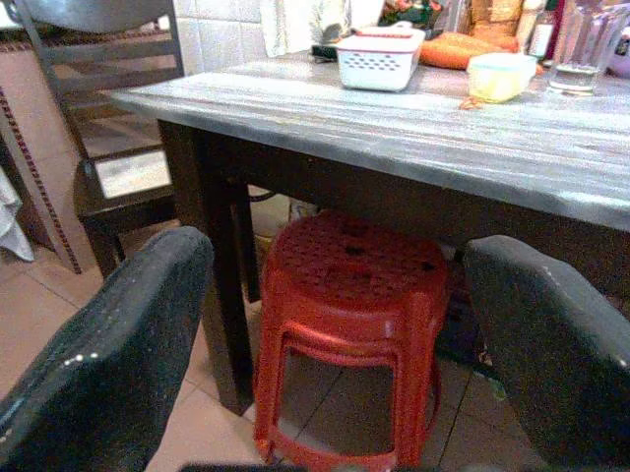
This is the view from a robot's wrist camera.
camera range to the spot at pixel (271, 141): 40.8 cm
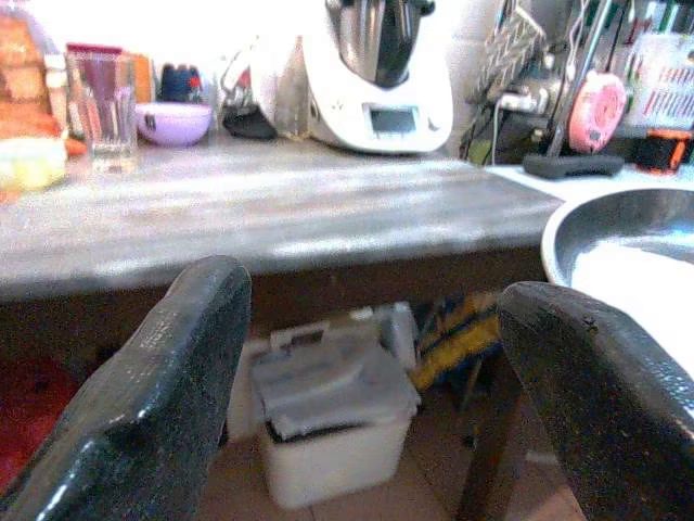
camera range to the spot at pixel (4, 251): 36.8 cm
